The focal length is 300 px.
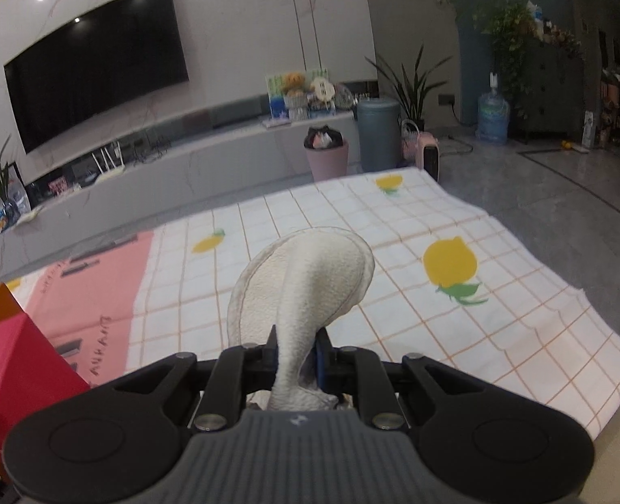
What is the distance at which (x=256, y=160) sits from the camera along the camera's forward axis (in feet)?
5.229

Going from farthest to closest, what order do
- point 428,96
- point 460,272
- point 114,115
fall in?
point 428,96, point 114,115, point 460,272

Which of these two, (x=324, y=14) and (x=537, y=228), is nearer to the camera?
(x=537, y=228)

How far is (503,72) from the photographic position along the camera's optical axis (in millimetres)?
1741

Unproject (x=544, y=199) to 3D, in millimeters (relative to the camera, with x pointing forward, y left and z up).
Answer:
(1209, -1207, 279)

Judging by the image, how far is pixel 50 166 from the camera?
1.395 metres

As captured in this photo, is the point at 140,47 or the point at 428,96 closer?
the point at 140,47

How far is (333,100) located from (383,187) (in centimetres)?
140.2

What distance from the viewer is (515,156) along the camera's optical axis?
1.695m

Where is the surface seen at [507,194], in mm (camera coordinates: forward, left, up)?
(1268, -981, 289)

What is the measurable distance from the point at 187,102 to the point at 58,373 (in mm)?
1726

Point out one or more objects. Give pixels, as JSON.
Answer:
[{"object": "white fleecy pouch", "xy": [305, 281]}]

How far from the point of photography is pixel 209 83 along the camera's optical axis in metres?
1.506

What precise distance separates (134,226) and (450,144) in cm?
211.3

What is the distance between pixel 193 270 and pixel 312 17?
1.782m

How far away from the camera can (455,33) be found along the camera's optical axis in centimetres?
164.0

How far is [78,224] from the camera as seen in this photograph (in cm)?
143.7

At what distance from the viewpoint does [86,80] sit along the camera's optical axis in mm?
1167
